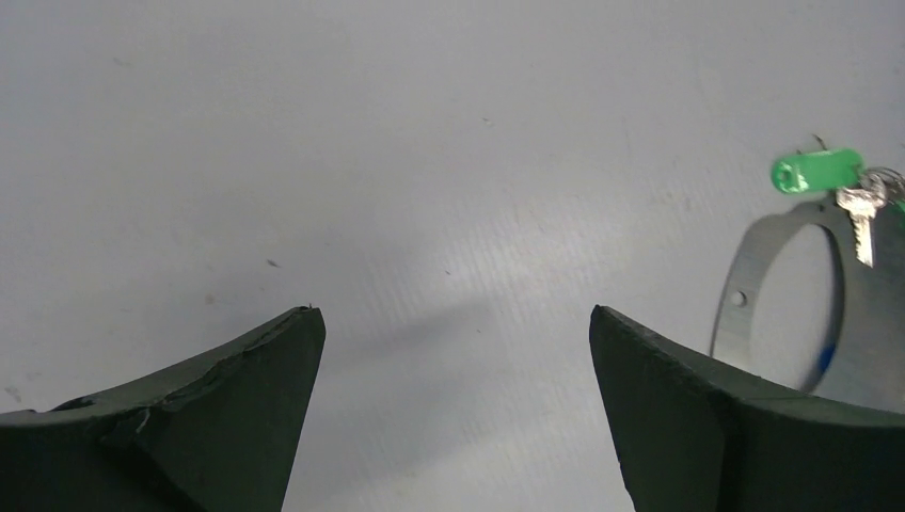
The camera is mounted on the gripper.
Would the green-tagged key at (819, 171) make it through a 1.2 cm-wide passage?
No.

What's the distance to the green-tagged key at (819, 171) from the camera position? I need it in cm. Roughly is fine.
The depth is 27 cm.

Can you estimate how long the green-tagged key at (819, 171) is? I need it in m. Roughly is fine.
0.06 m or so.

